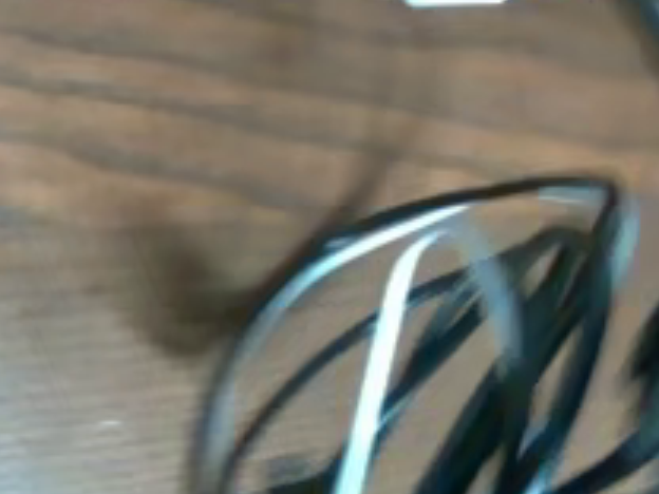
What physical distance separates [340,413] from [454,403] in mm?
43

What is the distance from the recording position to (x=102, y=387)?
0.279 meters

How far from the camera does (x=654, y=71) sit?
36.9 cm

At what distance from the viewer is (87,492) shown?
277mm

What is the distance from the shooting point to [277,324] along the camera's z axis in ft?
0.992

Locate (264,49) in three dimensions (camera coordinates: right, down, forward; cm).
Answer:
(-1.7, -5.4, 29.7)

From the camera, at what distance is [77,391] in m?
0.275

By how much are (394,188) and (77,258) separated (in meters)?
0.098

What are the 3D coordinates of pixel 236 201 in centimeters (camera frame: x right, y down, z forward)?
(-2.5, -1.2, 29.5)

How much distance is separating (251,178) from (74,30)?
0.059 meters

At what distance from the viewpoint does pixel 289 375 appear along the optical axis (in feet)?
0.999

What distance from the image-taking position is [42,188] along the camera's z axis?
0.886 ft

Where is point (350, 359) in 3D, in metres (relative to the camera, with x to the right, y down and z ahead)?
(0.007, 0.035, 0.315)

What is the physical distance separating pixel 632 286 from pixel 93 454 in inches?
7.87

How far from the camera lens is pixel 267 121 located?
0.978ft

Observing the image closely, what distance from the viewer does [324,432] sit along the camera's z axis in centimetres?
31.1
